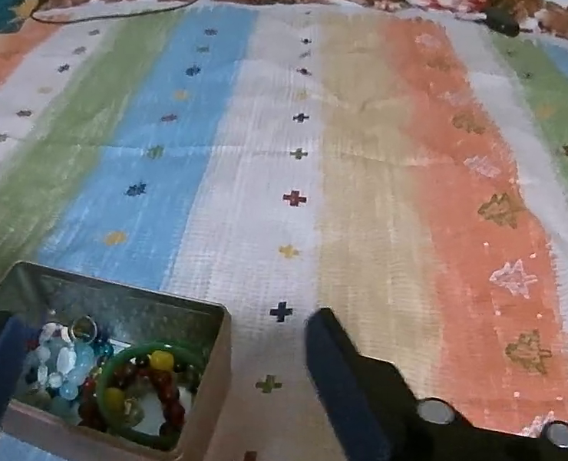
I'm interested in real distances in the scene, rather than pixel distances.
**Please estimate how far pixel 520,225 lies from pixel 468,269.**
My estimate is 8.1 cm.

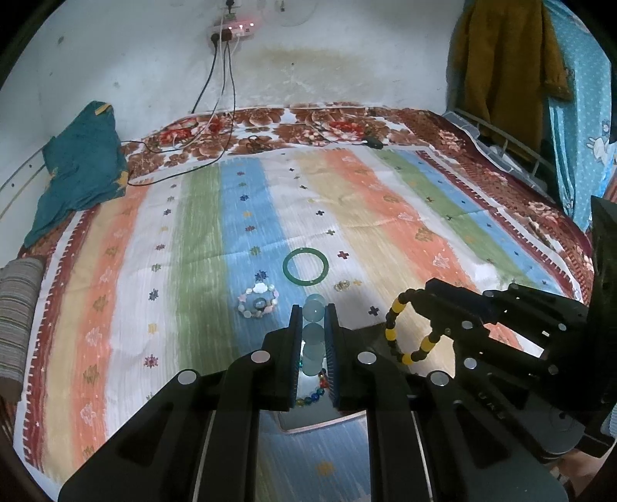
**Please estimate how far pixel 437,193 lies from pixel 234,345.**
My estimate is 63.7 cm.

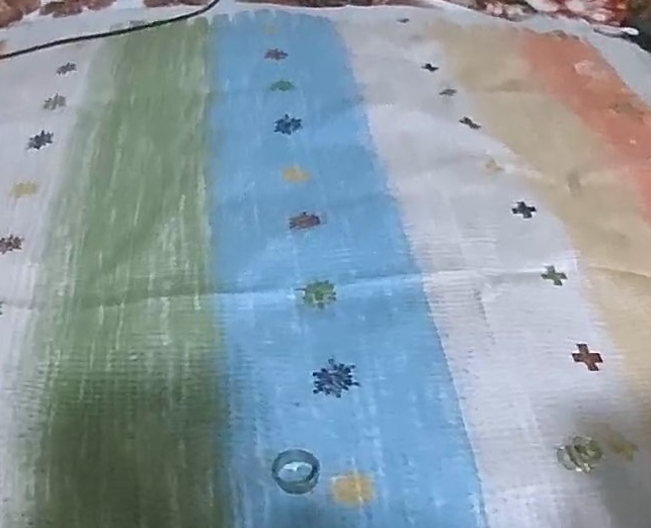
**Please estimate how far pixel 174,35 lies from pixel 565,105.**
My estimate is 37.1 cm.

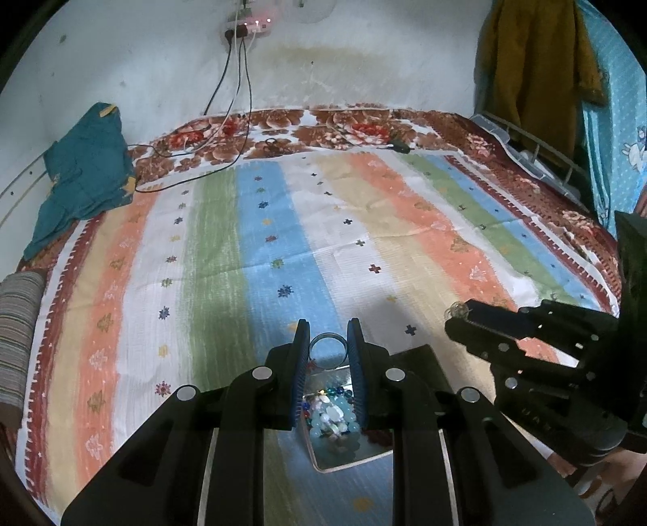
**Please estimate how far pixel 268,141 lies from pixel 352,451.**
My estimate is 82.5 cm.

